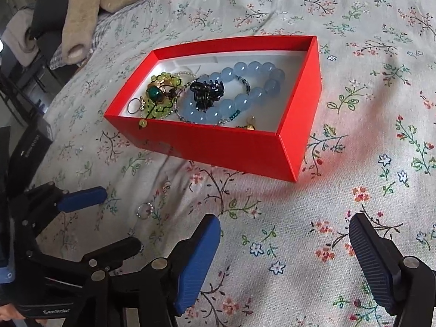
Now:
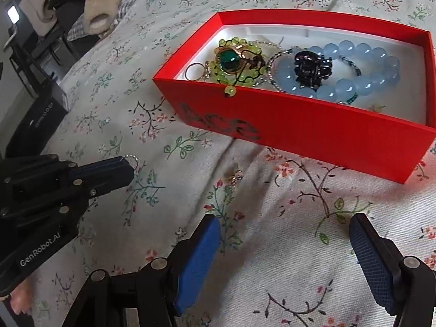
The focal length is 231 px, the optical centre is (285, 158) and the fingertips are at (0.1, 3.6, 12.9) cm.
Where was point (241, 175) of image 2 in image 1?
[169, 184]
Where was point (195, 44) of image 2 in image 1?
[135, 81]
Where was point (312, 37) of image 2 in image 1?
[221, 62]
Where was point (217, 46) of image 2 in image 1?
[150, 82]
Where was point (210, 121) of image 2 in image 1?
[149, 144]
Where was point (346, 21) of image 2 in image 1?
[246, 43]
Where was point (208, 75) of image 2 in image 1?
[143, 107]
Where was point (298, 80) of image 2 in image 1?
[197, 105]
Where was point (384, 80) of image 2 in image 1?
[261, 93]
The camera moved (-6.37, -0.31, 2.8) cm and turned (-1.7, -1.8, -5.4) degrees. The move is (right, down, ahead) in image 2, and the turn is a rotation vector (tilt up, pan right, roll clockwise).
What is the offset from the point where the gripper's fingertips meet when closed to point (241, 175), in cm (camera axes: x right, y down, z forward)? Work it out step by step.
In image 1: (169, 184)
Lens distortion: too large to triangulate
Depth: about 15.1 cm
Right of the camera = (x - centre x) * depth / focal length = (241 - 285) * 15.1 / 231 = -2.9 cm
Down from the camera = (y - centre y) * depth / focal length = (175 - 158) * 15.1 / 231 = 1.1 cm
From the fingertips = (right, down, depth) - fingertips = (-2.9, 1.1, 15.1) - (0.1, 3.6, 12.9) = (-3.0, -2.5, 2.2) cm
Would the fingertips close on that exact spot? no
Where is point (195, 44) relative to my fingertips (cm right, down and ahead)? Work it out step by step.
In image 1: (135, 81)
Lens distortion: too large to triangulate
Depth: about 16.2 cm
Right of the camera: about -7.3 cm
Down from the camera: about -9.3 cm
From the fingertips = (right, down, depth) - fingertips = (-7.3, -9.3, 16.2) - (0.1, 3.6, 12.9) = (-7.4, -12.9, 3.3) cm
Would the fingertips close on that exact spot? no
